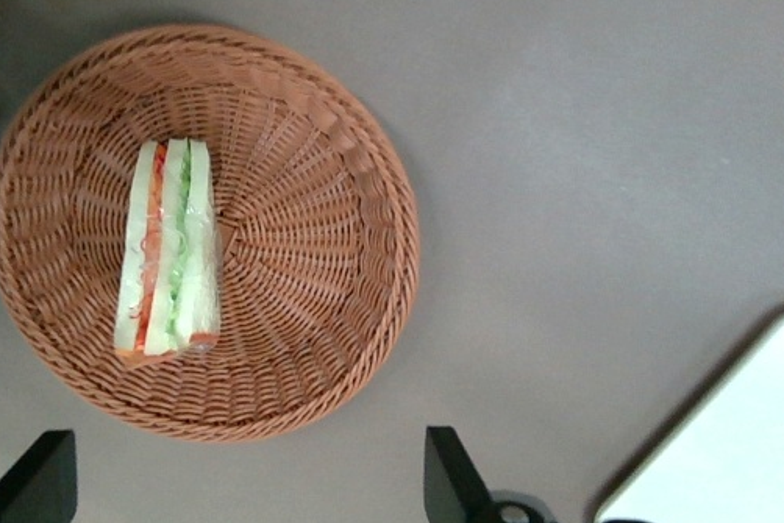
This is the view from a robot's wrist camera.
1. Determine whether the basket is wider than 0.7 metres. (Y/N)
N.
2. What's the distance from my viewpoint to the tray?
0.484 metres.
